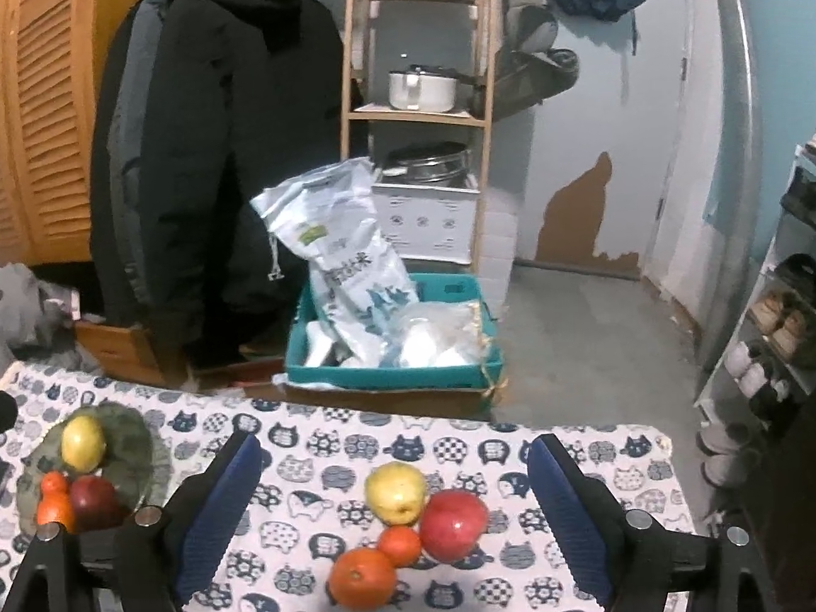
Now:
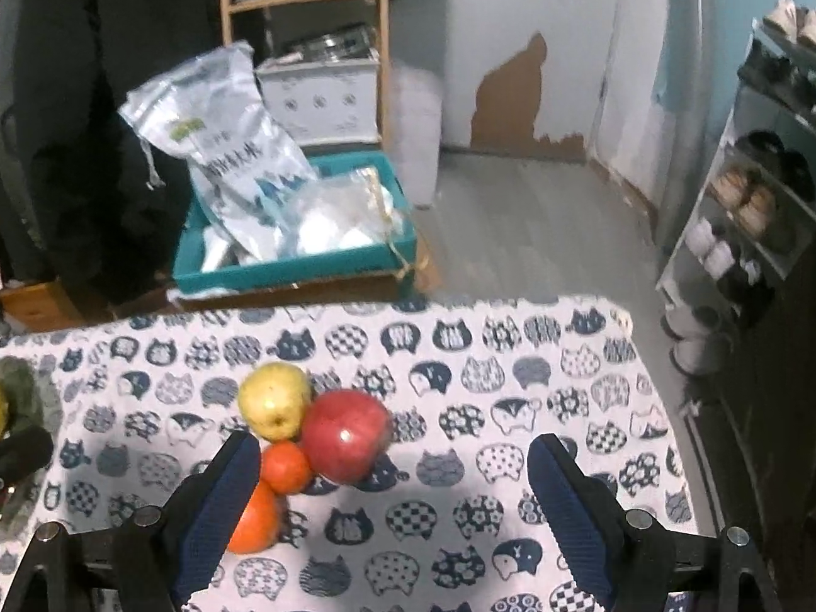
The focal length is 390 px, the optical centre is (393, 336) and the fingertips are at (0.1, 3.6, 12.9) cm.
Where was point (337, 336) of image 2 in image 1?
[443, 445]
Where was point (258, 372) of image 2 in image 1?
[384, 468]
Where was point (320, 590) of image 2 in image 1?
out of view
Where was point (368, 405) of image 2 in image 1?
[476, 504]
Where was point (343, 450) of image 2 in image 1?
[454, 536]
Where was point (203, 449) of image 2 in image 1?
[322, 523]
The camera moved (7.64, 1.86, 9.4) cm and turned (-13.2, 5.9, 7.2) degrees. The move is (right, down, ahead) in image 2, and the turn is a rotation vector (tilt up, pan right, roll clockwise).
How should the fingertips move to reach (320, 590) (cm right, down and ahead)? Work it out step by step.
Match in image 1: out of view, so can't triangulate
Depth by eye ≈ 24.5 cm
Right of the camera ≈ -5.6 cm
Down from the camera ≈ 19.2 cm
Offset = (right, down, depth) - fingertips = (-5.6, 19.2, 24.5) - (0.1, 3.6, 12.9) = (-5.7, 15.6, 11.6) cm
Between the fingers? no
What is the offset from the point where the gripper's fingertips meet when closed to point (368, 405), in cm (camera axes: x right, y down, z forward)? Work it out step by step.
Match in image 1: (476, 504)
Lens distortion: too large to triangulate
Depth by eye ≈ 28.6 cm
Right of the camera = (x - centre x) × depth / focal length = (368 - 393) × 28.6 / 390 = -1.8 cm
Down from the camera = (y - centre y) × depth / focal length = (405 - 336) × 28.6 / 390 = 5.1 cm
Offset = (right, down, depth) - fingertips = (-1.8, 5.1, 28.6) - (0.1, 3.6, 12.9) = (-1.9, 1.5, 15.7) cm
Between the fingers? no
